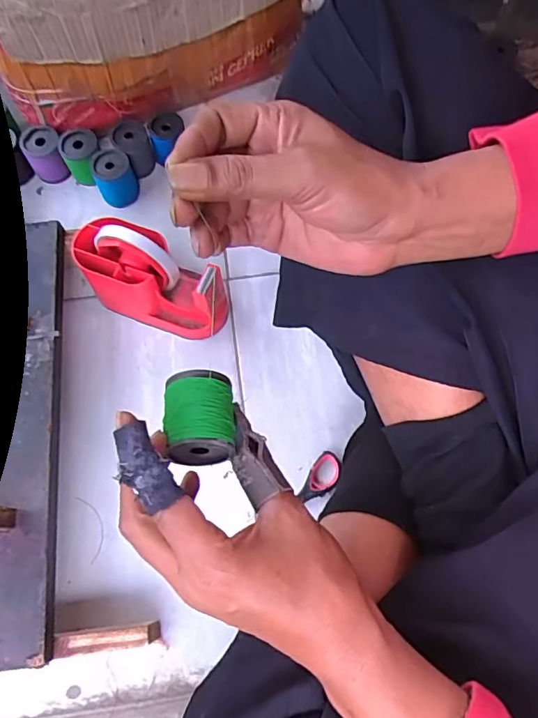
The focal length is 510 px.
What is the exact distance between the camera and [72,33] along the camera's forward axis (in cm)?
49.6

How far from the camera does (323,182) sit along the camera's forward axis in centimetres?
26.8

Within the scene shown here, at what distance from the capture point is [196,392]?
314 millimetres

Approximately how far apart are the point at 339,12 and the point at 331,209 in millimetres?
176

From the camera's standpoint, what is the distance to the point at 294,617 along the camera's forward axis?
26.8cm

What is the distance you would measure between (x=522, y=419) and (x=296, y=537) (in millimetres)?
210

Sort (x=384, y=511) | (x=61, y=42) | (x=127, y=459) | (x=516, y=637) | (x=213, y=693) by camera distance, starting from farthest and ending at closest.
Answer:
(x=61, y=42), (x=384, y=511), (x=213, y=693), (x=516, y=637), (x=127, y=459)

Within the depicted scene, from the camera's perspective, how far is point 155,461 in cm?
27.2

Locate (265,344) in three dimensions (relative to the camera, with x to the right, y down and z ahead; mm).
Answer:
(-4, -15, 543)

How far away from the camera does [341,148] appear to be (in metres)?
0.281

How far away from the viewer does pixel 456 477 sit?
1.268 feet

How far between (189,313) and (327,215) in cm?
27.7

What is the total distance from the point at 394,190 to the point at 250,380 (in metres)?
0.287

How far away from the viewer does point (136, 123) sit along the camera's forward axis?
599mm

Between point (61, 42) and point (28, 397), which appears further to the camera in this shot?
point (61, 42)

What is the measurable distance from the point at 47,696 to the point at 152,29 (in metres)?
0.628

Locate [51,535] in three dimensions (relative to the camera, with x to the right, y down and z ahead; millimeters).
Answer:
(-179, 145, 418)

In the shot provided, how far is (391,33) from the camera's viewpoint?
335 mm

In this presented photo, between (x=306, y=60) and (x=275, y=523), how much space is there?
32.2 centimetres

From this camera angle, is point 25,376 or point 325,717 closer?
point 325,717

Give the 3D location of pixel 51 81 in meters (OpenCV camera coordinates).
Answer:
(-0.235, -0.300, 0.551)

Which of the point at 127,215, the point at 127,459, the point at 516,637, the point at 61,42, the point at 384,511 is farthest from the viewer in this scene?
the point at 127,215

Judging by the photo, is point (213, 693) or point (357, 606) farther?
point (213, 693)
